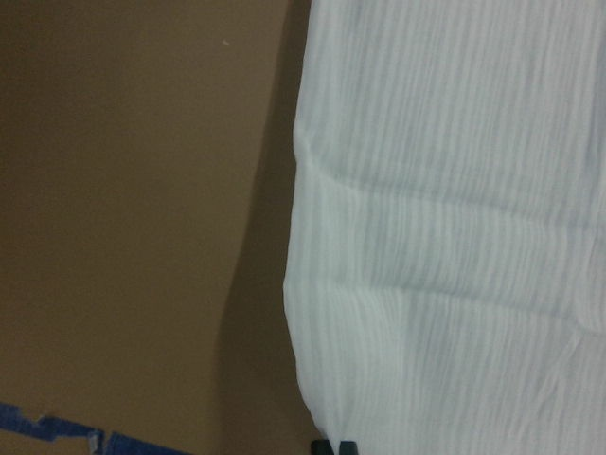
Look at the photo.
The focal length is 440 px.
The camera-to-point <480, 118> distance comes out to 19.9cm.
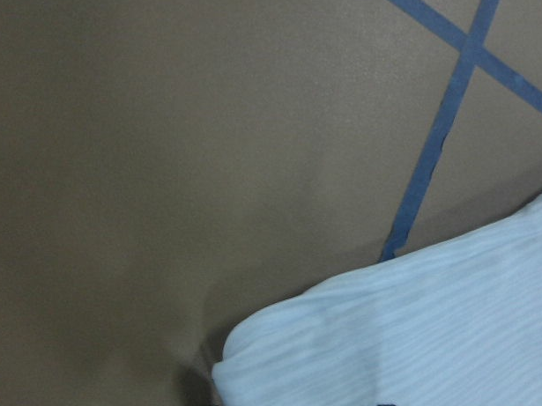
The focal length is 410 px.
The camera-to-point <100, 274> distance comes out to 13.9cm.
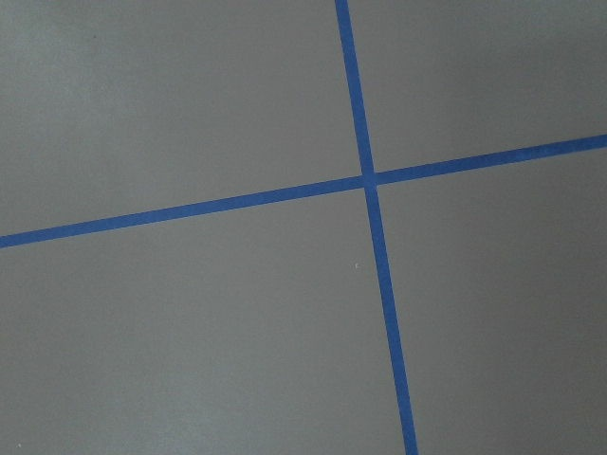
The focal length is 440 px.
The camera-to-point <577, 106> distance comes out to 34.0cm.
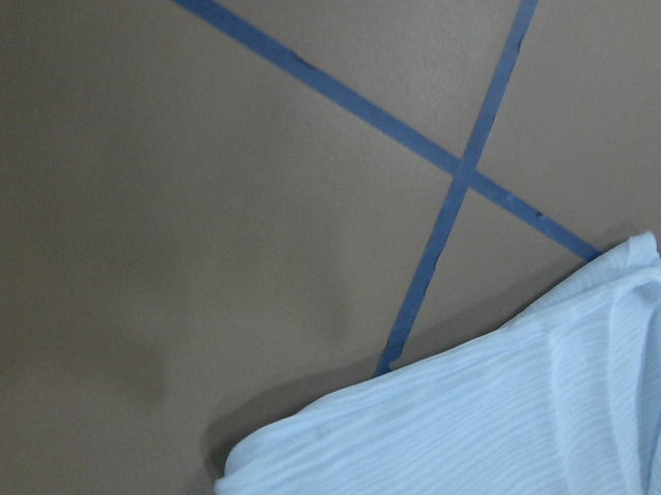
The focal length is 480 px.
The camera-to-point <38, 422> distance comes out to 17.0cm.
